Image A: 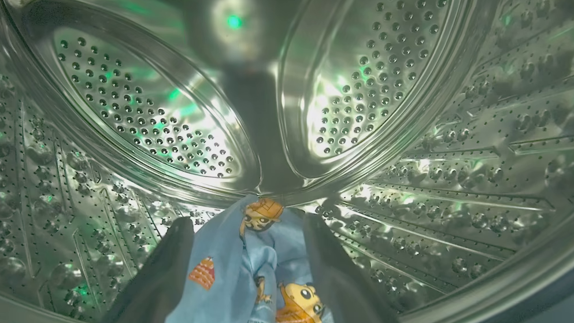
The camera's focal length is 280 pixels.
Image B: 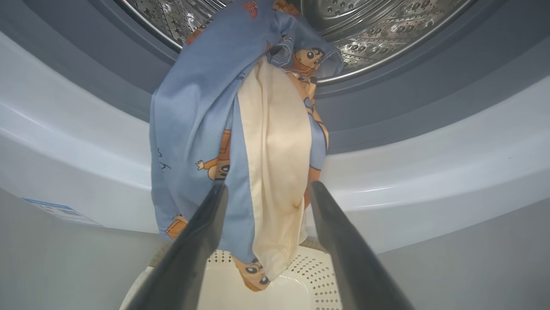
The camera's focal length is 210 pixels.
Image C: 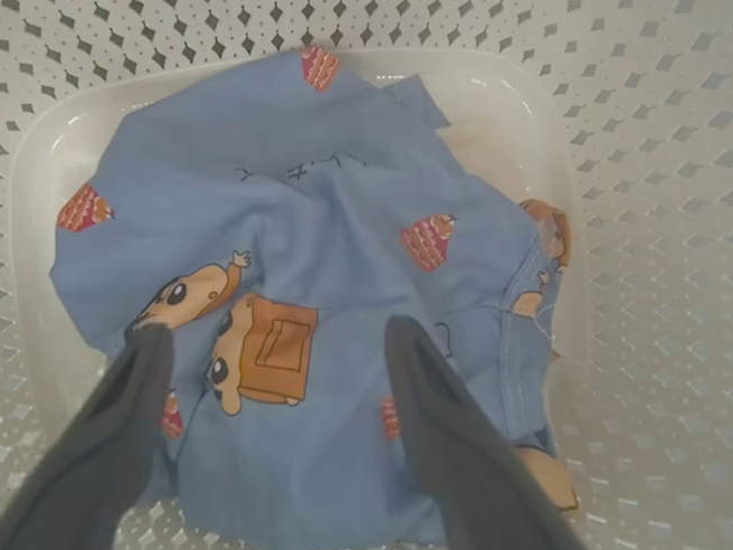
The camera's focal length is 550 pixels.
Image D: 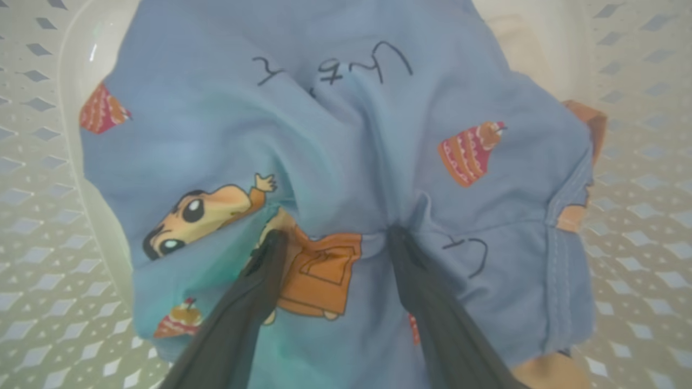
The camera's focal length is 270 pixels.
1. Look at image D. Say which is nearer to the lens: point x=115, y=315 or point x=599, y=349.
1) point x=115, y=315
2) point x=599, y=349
2)
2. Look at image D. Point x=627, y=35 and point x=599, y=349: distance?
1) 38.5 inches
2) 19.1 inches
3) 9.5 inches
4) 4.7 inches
4)
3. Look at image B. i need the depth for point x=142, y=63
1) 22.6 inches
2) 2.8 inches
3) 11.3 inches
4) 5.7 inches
4)
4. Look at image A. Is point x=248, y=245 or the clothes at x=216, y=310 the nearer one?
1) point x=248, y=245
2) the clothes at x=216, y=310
2)
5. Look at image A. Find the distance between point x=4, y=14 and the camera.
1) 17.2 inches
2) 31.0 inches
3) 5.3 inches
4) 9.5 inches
4)
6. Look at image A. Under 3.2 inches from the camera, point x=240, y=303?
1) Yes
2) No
2)
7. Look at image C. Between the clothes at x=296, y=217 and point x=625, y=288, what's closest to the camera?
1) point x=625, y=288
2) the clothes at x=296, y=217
2)
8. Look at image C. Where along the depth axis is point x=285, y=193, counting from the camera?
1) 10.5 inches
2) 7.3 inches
2)
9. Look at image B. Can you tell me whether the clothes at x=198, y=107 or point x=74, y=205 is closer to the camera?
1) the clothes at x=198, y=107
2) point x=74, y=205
1)
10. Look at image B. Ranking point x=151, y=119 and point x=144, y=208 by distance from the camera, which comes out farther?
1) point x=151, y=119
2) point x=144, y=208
2)
